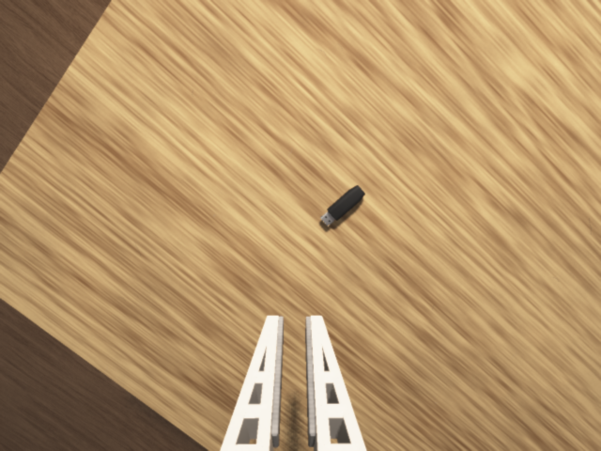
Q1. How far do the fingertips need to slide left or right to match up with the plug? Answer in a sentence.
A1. For the fingers to line up with the plug, the hand should shift 3.1 centimeters right.

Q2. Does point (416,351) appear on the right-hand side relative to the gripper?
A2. yes

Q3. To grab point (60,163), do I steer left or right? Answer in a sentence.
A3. In this image, point (60,163) sits on the gripper's left.

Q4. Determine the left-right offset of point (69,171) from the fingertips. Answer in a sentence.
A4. The lateral offset of point (69,171) from the gripper fingertips is 15.6 centimeters left.

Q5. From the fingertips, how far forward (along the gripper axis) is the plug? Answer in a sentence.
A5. For the fingertips to be even with the plug, the arm must advance 8.6 centimeters.

